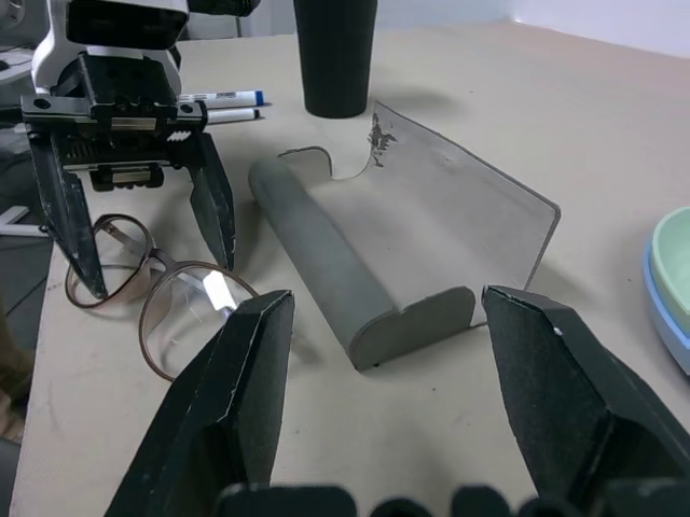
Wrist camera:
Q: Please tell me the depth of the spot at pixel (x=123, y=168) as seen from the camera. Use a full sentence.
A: The estimated depth of the spot at pixel (x=123, y=168) from the camera is 0.205 metres.
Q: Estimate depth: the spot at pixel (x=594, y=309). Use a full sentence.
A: From the look of it, the spot at pixel (x=594, y=309) is 0.194 metres from the camera.
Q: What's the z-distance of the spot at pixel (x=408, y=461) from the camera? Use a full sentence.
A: In camera coordinates, the spot at pixel (x=408, y=461) has a depth of 0.138 metres.
